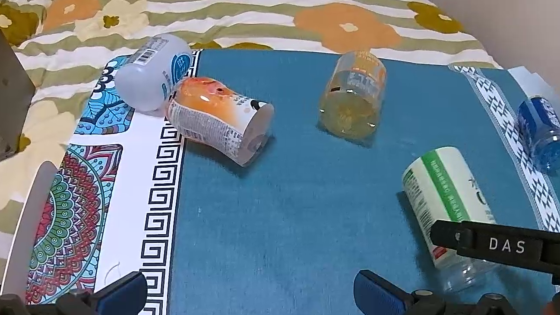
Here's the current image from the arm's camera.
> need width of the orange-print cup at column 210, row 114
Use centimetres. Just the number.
5.2
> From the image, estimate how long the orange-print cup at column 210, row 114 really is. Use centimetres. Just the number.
9.3
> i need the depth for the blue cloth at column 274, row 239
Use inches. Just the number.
10.2
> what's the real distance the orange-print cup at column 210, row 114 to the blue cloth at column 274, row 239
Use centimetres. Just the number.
11.5
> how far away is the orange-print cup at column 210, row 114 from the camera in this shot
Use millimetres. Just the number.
257
